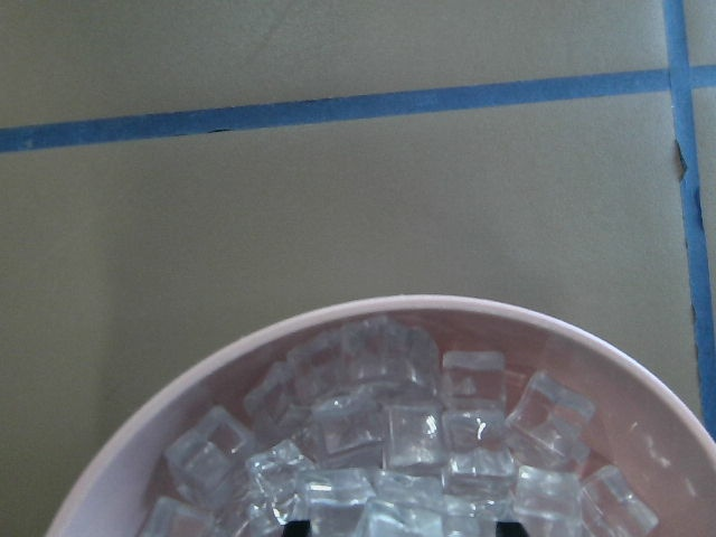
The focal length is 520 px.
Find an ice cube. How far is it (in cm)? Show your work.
Position in the image: (473, 375)
Edges: (442, 380), (503, 380)
Apparent size = 503 - 442 = 61 px
True size ~ 2.2 cm
Depth = focal length * true size / apparent size = 520 * 2.2 / 61 = 18.8 cm
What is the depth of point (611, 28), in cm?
23.8
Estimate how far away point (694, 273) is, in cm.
24.4
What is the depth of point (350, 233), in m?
0.23
